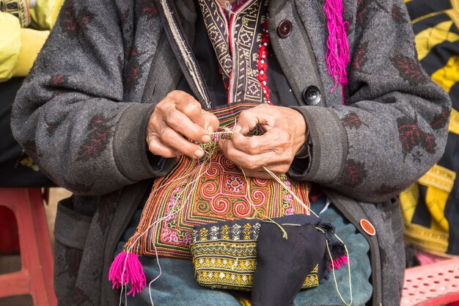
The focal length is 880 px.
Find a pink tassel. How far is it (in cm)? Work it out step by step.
Location: (127, 273)
Edges: (116, 256), (139, 292)
Size in pixels = √((139 − 116)² + (292 − 256)²) = 43 px
True size ≈ 5.1 cm
Distance from the camera = focal length × true size / size in pixels = 880 × 5.1 / 43 = 104.4 cm
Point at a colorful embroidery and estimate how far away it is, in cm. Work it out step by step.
Location: (210, 200)
Edges: (126, 244), (305, 183)
Size in pixels = √((305 − 126)² + (244 − 183)²) = 189 px
True size ≈ 23.1 cm
Distance from the camera = focal length × true size / size in pixels = 880 × 23.1 / 189 = 107.6 cm
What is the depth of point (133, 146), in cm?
107.5
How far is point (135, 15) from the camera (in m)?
1.181
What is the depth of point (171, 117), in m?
1.041
